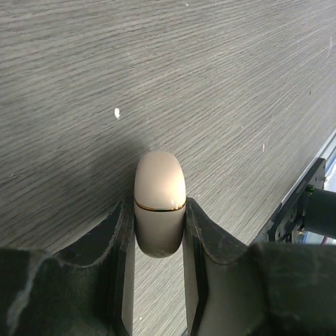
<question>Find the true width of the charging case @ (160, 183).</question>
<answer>0.9 in.</answer>
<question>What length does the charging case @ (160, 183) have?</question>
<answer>1.9 in.</answer>
